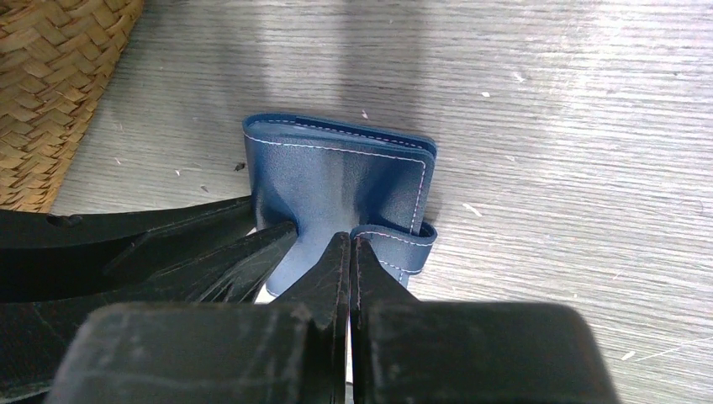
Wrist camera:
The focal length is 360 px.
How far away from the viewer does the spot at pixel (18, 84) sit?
Roughly 11.1 cm from the viewpoint.
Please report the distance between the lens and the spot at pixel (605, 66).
Its depth is about 11.5 cm.
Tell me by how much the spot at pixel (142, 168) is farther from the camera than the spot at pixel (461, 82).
It's 6.0 cm farther away.
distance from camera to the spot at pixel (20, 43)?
I'd estimate 9.9 cm.
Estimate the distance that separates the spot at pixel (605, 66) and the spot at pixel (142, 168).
Somewhere around 20.6 cm.
